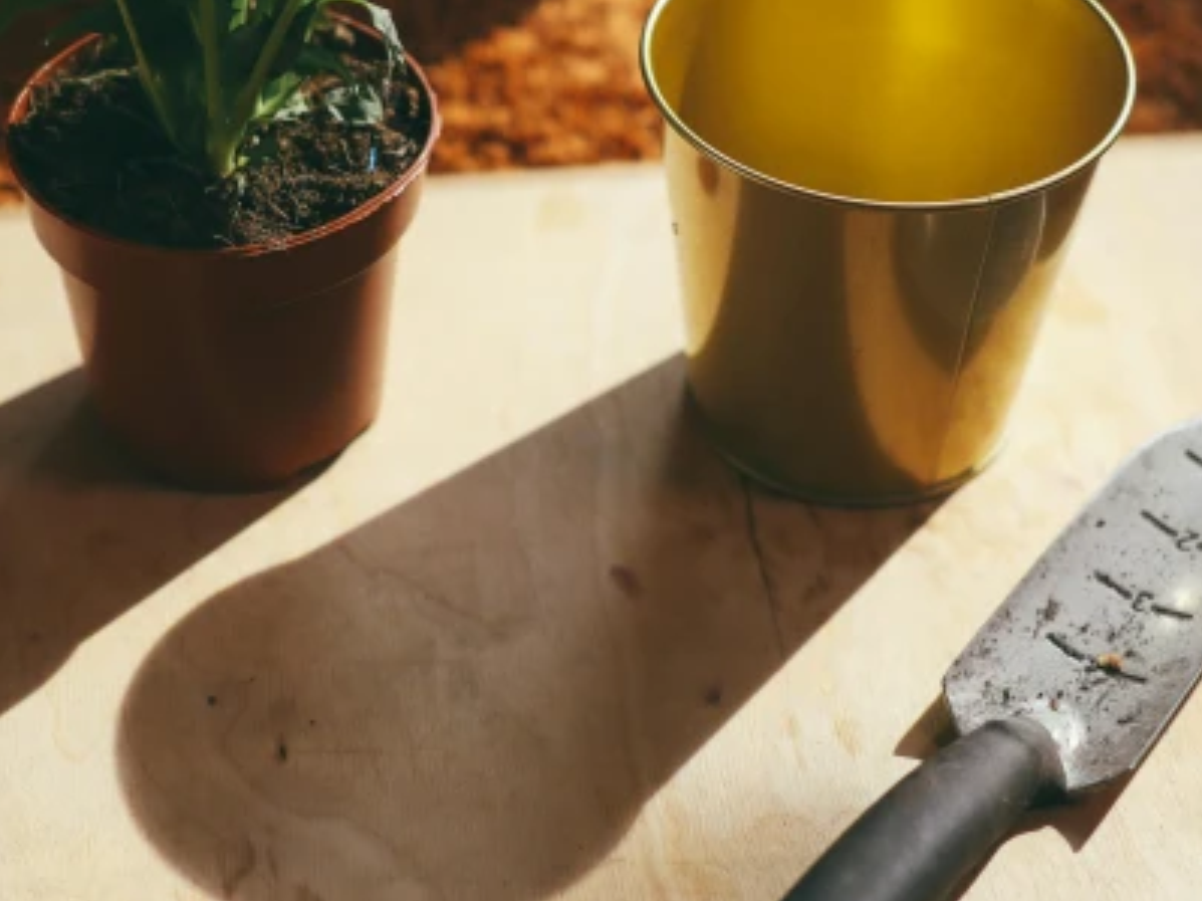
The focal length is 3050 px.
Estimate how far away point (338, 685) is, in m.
0.889
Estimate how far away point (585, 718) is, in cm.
88.5
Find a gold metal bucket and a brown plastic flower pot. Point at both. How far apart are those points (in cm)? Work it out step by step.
Gold metal bucket: at (875, 194), depth ≈ 100.2 cm
Brown plastic flower pot: at (233, 329), depth ≈ 88.2 cm
Difference across the image ≈ 20.4 cm
Depth difference = 100.2 - 88.2 = 12.0 cm
Total distance = √(difference across the image² + depth difference²) = √(20.4² + 12.0²) = 23.7 cm
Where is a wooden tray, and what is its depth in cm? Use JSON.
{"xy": [561, 751], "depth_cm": 87.6}
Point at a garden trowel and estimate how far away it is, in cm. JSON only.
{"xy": [1022, 727], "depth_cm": 84.5}
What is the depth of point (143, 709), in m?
0.881
